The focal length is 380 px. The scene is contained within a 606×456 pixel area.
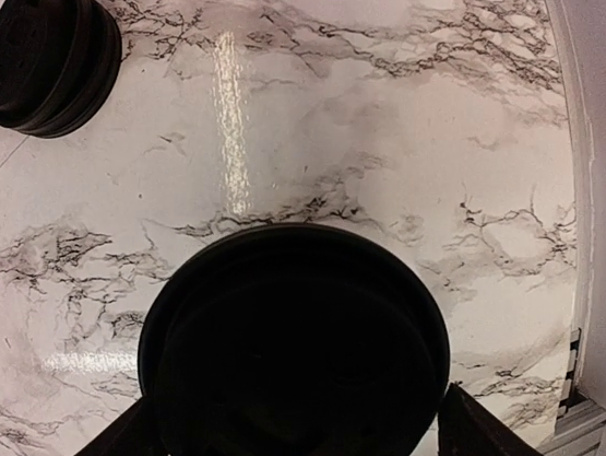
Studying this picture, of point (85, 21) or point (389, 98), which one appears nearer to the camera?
point (85, 21)

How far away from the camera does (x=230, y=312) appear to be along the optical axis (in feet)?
0.257

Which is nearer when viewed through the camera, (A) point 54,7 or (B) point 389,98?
(A) point 54,7

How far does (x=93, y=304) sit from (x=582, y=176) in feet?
1.079

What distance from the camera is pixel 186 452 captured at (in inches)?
3.29

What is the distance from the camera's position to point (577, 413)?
0.253 metres

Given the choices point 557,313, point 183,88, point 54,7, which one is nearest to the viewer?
point 54,7

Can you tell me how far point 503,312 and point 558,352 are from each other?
7.0cm

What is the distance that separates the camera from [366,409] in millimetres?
85

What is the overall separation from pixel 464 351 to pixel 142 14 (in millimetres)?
284

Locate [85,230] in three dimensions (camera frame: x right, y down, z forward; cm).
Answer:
(-12.6, 0.2, 19.4)

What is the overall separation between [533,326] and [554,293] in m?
0.027

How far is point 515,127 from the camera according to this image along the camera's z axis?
20.2cm

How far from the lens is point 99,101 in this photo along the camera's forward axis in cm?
18.2

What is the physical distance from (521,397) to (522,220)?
0.433 feet

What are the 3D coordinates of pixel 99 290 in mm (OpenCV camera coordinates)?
(-120, 37, 198)

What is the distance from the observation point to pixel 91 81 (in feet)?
0.540

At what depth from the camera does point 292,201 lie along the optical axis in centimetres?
20.0

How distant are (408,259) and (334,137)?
0.080 meters

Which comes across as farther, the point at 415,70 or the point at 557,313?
the point at 557,313

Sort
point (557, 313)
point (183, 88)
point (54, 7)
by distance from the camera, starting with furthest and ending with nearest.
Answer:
point (557, 313), point (183, 88), point (54, 7)

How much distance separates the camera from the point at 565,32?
197mm

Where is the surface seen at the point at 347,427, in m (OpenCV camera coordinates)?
(0.011, 0.050, 0.085)
